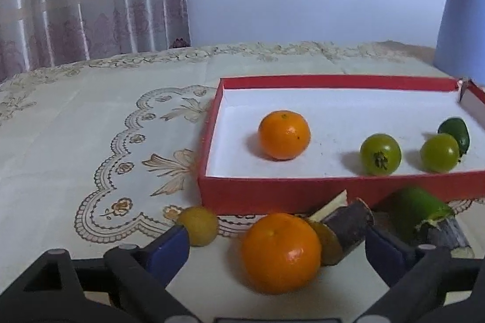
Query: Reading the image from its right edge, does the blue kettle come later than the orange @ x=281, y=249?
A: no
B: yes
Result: A
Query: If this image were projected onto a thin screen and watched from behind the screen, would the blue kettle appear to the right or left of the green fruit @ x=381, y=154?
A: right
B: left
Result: B
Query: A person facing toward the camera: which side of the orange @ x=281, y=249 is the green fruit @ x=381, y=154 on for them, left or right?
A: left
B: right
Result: A
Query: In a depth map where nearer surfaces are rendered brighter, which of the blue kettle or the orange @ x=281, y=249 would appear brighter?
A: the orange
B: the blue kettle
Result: A
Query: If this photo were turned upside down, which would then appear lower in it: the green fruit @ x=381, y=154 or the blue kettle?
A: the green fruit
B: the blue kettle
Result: B
